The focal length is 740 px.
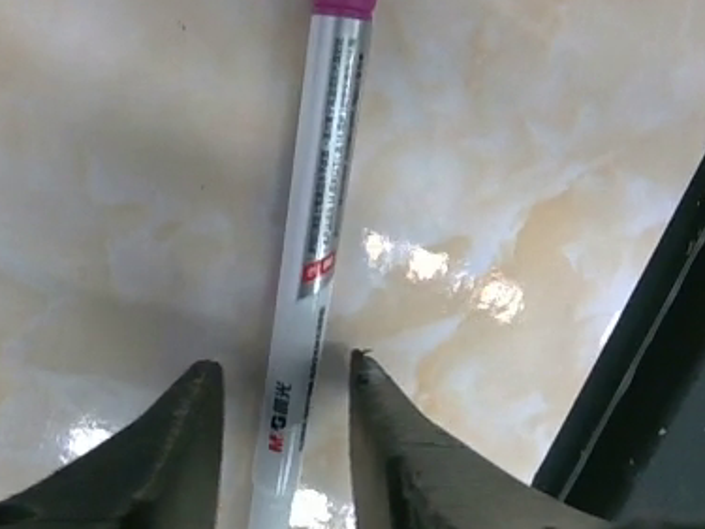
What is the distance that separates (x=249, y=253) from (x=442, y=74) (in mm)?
49

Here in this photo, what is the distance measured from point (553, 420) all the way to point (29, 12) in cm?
13.2

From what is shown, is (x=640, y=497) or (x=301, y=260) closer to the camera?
(x=301, y=260)

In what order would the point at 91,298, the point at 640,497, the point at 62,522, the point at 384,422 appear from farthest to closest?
the point at 640,497 > the point at 91,298 > the point at 384,422 > the point at 62,522

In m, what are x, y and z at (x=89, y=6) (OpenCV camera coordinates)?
(-0.047, -0.046, 0.126)

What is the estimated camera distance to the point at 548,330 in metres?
0.156

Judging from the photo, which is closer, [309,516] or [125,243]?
[125,243]

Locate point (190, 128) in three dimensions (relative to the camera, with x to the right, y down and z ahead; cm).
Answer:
(-3.0, -2.5, 13.5)

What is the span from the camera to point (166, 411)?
11.5 cm

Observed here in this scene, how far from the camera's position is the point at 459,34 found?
13.8 centimetres

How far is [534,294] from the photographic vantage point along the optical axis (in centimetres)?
15.3

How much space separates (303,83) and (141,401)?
0.233ft

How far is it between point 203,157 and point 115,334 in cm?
4.0

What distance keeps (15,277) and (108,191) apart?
0.025m

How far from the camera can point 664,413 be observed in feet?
0.534

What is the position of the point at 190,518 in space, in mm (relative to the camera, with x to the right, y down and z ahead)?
(-27, 43, 121)

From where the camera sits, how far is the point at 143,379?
14.6cm

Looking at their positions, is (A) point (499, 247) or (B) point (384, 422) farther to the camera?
(A) point (499, 247)

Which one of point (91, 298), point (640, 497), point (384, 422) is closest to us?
point (384, 422)

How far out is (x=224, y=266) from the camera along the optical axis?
5.60 inches

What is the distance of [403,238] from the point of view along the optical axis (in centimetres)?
14.6

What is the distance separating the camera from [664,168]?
15.0 centimetres
